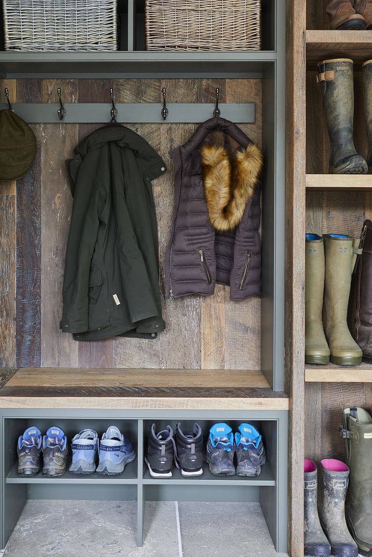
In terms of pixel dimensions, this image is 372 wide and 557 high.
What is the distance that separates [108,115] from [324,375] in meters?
1.37

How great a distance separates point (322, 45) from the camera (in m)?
2.36

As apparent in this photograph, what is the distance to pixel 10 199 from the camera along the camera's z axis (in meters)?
2.86

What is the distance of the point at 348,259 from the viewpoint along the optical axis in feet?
8.31

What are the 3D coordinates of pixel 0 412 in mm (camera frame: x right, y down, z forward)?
(-690, 492, 2496)

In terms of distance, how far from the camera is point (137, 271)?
2.70 metres

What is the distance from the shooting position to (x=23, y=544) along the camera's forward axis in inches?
100

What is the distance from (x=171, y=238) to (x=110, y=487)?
1.09 meters

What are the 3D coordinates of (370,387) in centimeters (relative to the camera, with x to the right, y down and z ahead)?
(77, 45, 288)

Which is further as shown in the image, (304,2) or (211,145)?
(211,145)

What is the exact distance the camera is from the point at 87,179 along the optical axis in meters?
2.73

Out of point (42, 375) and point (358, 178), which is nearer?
point (358, 178)

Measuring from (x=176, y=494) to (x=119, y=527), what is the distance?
328mm

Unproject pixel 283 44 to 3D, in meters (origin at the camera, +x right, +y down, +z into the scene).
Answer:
(0.37, -0.88, 2.44)

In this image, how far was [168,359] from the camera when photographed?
2960 millimetres

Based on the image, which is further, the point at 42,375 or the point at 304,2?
the point at 42,375

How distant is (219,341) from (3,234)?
1.06 m

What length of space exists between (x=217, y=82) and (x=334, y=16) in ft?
2.02

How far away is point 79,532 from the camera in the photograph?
105 inches

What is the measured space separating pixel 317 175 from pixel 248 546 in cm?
139

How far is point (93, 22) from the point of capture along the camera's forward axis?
95.1 inches
